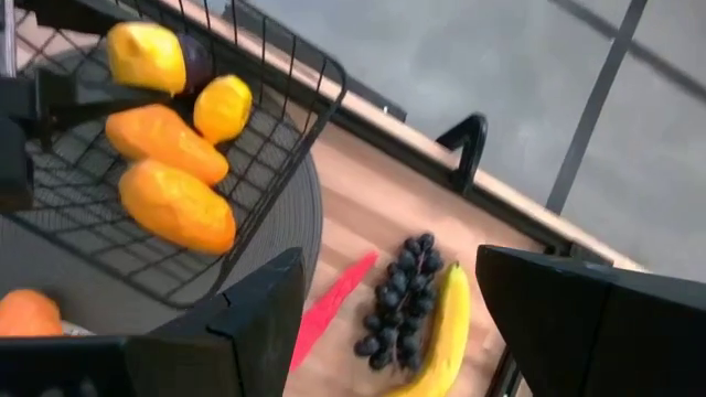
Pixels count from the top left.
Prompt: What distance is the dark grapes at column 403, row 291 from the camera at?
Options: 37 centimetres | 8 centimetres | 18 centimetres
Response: 37 centimetres

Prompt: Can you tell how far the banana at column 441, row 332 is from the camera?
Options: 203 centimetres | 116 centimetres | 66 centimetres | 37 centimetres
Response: 37 centimetres

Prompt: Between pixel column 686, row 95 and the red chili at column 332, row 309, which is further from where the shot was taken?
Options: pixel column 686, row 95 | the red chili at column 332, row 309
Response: pixel column 686, row 95

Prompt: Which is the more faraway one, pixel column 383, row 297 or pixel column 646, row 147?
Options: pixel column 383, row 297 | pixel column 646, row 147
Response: pixel column 646, row 147

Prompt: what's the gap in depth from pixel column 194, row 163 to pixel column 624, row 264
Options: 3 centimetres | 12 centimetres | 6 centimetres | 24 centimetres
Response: 12 centimetres

